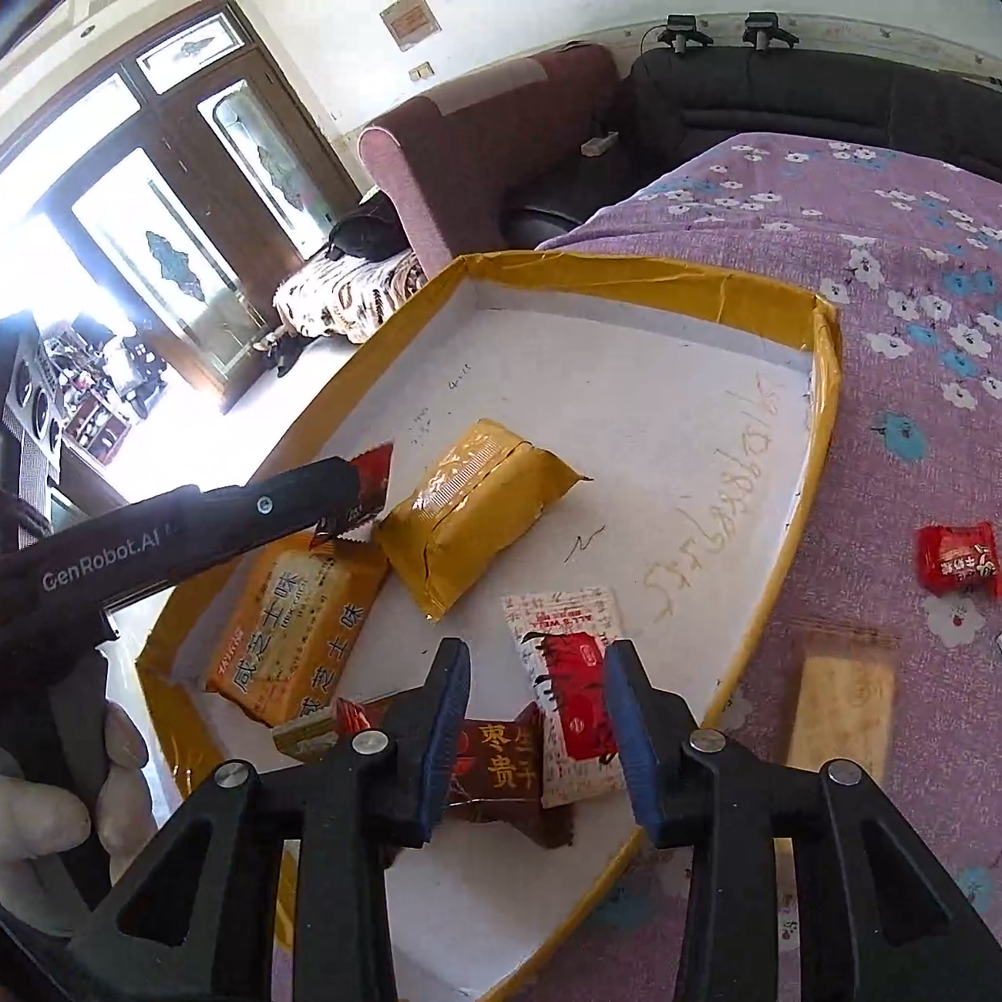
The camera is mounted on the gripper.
- What is the maximum extent of the large cracker packet at (486,492)? Reply in plain English.
- I'd say 71 mm.
- What's the camera's distance to the large cracker packet at (486,492)? Reply in plain English.
- 171 mm or so.
